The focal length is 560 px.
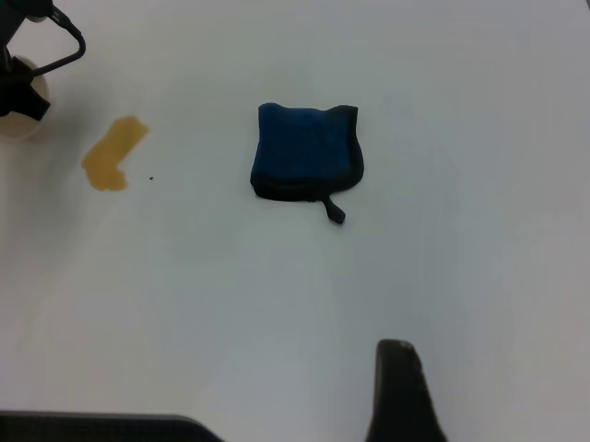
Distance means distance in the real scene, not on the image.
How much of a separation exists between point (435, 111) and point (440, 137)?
0.126 ft

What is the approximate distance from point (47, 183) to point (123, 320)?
0.625 feet

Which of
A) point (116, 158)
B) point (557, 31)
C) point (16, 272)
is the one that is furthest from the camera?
point (557, 31)

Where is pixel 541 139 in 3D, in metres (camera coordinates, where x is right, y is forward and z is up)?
(0.267, 0.601, 0.092)

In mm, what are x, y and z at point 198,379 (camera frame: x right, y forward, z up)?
(-77, 474, -130)

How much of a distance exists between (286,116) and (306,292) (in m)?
0.213

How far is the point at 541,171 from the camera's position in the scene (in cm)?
57.8

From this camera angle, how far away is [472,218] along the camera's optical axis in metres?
0.550

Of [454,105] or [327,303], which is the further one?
[454,105]

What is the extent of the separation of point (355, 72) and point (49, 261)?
39.9 cm

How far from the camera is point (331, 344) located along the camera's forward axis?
486 mm

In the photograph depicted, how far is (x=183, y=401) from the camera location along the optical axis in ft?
1.525

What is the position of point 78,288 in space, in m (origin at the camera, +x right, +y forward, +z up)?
(-0.197, 0.526, -0.059)

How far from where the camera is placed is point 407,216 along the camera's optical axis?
55.4 centimetres

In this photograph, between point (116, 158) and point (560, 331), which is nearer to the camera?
point (560, 331)

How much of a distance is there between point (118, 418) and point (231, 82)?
1.300ft

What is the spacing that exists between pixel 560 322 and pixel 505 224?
4.16 inches

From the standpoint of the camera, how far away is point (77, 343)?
19.55 inches

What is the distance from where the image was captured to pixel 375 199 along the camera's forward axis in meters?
0.568

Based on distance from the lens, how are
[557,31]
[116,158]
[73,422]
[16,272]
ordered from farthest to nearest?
1. [557,31]
2. [116,158]
3. [16,272]
4. [73,422]

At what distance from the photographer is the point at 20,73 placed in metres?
0.546

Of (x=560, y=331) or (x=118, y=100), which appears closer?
(x=560, y=331)

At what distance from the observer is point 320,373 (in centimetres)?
47.2
